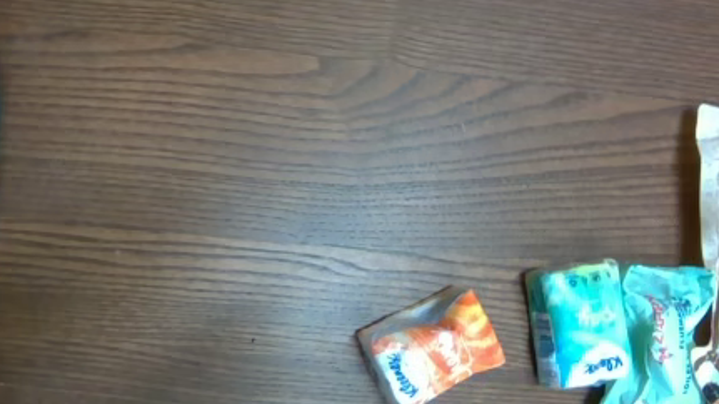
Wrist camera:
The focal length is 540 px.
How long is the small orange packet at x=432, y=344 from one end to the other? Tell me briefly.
Roughly 77 mm at its longest.
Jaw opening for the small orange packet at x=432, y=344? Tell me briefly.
Looks like 53 mm.
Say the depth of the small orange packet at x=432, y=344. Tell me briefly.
Maybe 316 mm.
